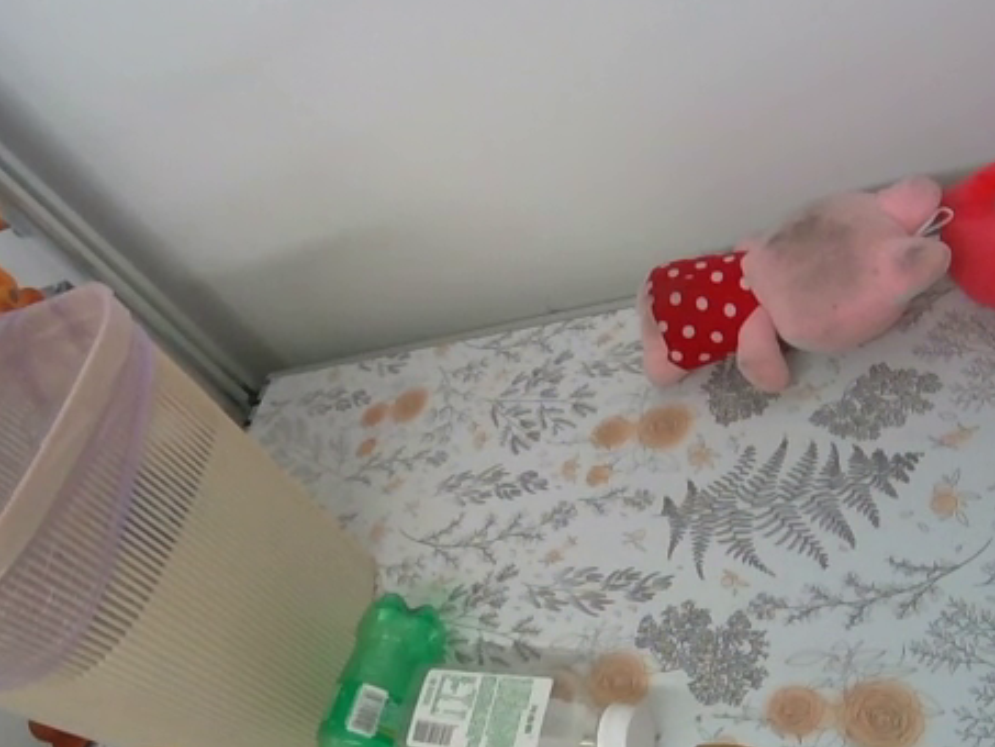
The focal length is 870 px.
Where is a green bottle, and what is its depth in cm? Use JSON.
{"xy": [400, 642], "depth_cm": 58.0}
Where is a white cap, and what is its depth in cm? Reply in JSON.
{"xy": [624, 726], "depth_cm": 46.6}
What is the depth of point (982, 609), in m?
0.439
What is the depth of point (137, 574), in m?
0.489
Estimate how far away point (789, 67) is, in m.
0.549
